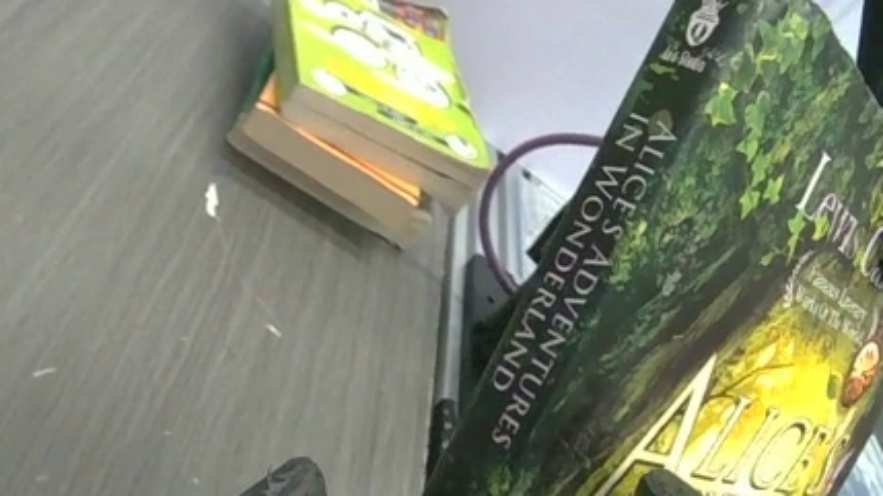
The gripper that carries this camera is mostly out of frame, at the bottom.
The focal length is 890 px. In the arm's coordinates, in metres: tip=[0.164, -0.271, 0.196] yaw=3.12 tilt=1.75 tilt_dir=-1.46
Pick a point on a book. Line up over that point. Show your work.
Book: at (373, 91)
Spot straight below the gripper: (477, 482)
Error right in the image ≈ -0.007 m
Error up in the image ≈ 0.417 m
Image right, in the arm's axes = (cos(yaw), sin(yaw)) = (cos(3.12), sin(3.12)) = (-1.000, 0.022)
Image up, in the arm's axes = (-sin(yaw), cos(yaw)) = (-0.022, -1.000)
Move = error right × image right + error up × image up = -0.007 × (-1.000, 0.022) + 0.417 × (-0.022, -1.000) = (-0.002, -0.417) m
New position = tip + move = (0.164, -0.271) + (-0.002, -0.417) = (0.162, -0.688) m
Length of the move = √((-0.002)² + (-0.417)²) = 0.417 m
Lined up before moving (within 0.02 m)? 0.417 ≥ 0.02, so no
